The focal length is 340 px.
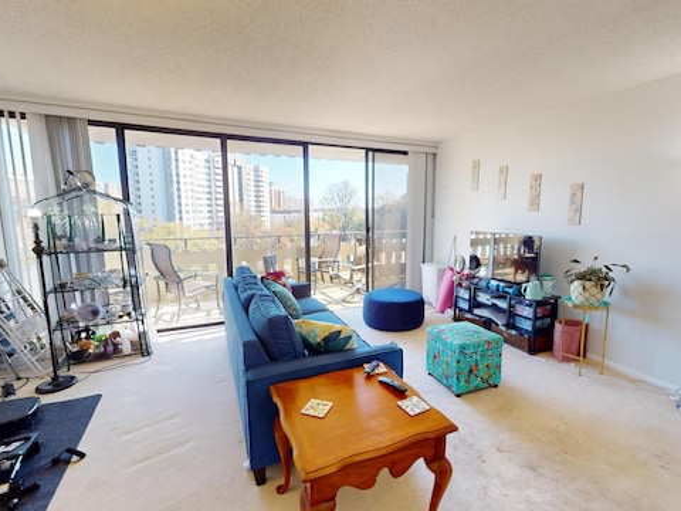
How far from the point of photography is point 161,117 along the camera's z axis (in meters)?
3.65

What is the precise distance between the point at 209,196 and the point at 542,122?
3.81 m

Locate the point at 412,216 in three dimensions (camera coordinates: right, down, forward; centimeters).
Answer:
(111, -59, 512)

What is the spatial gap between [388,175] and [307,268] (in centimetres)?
186

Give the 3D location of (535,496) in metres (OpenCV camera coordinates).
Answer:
(0.98, 1.20, 1.64)

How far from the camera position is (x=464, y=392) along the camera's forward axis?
2565 millimetres

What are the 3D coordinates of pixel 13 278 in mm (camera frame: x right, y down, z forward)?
(-2894, 208, 3263)

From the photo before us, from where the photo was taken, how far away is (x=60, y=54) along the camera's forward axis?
2.36m

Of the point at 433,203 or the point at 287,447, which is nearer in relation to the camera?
the point at 287,447

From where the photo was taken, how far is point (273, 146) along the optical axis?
4370 millimetres

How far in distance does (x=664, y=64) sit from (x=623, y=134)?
2.03 feet

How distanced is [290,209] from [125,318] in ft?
7.26

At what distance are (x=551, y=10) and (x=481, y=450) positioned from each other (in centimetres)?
243

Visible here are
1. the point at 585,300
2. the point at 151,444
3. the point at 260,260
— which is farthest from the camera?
the point at 260,260

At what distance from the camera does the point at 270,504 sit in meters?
1.68

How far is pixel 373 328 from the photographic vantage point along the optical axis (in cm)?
397

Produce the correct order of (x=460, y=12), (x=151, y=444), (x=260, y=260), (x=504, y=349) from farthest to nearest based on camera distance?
(x=260, y=260) > (x=504, y=349) > (x=151, y=444) > (x=460, y=12)

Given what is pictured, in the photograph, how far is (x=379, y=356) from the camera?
6.31 ft

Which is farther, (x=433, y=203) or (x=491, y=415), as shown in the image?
(x=433, y=203)

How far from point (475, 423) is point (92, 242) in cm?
381

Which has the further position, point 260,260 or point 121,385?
point 260,260

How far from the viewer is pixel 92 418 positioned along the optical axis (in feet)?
8.07

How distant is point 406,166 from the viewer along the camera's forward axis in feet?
16.9
